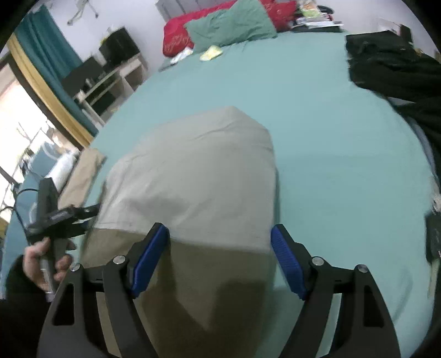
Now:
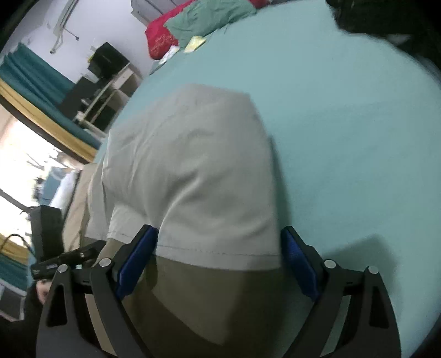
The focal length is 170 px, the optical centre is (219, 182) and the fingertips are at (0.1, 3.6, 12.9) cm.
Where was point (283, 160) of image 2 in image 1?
[283, 192]
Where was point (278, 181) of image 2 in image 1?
[277, 206]
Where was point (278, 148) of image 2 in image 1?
[280, 179]
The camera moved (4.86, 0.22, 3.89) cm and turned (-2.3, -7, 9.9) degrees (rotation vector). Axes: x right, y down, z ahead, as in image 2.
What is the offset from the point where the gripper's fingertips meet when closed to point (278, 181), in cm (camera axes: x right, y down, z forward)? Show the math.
Same point in image 1: (277, 206)
Lens distortion: too large to triangulate
Depth ≈ 11.3 cm
Right of the camera ≈ 4.1 cm
Down from the camera ≈ -0.1 cm
Offset = (right, down, depth) − fingertips = (4.1, -0.1, 11.3) − (0.1, 3.6, 12.9) = (4.0, -3.7, -1.6) cm
Would the fingertips close on that exact spot? no
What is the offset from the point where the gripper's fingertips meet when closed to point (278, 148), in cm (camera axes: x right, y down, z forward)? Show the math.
Same point in image 1: (280, 179)
Lens distortion: too large to triangulate
Depth ≈ 12.5 cm
Right of the camera ≈ 4.6 cm
Down from the camera ≈ -2.7 cm
Offset = (right, down, depth) − fingertips = (4.6, -2.7, 12.5) − (0.1, 3.6, 12.9) = (4.5, -6.3, -0.4) cm
Would the fingertips close on that exact spot? no
